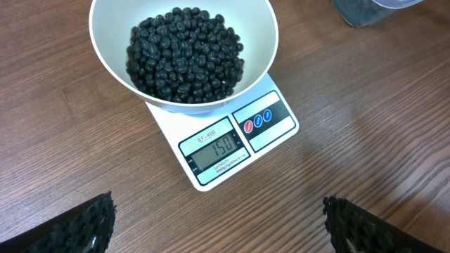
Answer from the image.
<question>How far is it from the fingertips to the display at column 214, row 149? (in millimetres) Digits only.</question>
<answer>167</answer>
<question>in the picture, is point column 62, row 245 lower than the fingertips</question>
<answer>yes</answer>
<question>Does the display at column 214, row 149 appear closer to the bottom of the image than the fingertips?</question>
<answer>no</answer>
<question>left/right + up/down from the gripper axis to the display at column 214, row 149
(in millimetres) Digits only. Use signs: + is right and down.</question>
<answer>[-13, 66]</answer>
